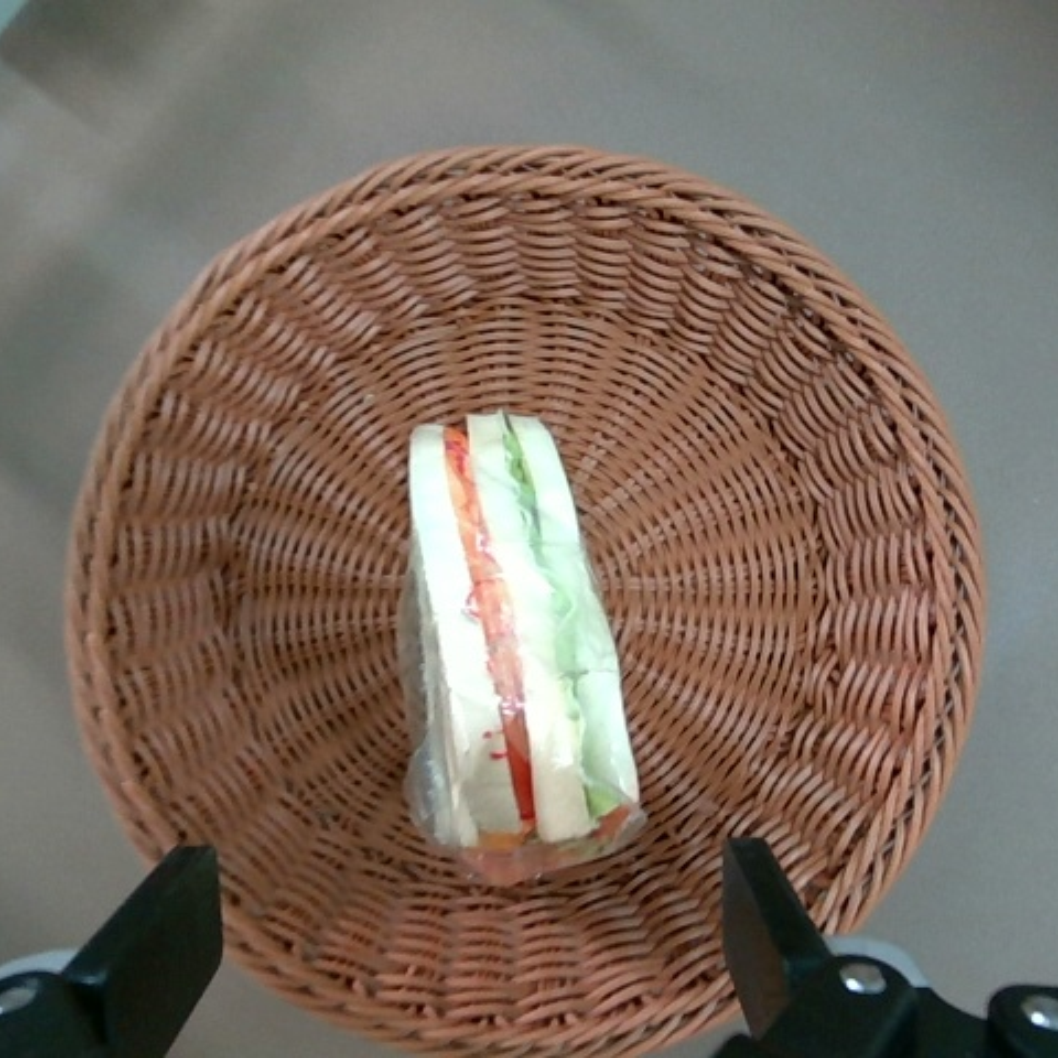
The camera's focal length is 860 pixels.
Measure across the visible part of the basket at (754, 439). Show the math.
True size ≈ 29.0 cm
Edge pixels: (69, 595), (979, 608)
Size in pixels = √((979 - 69)² + (608 - 595)²) = 910 px
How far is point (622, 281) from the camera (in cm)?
30.3
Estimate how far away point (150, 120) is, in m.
0.329
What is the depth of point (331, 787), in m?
0.315
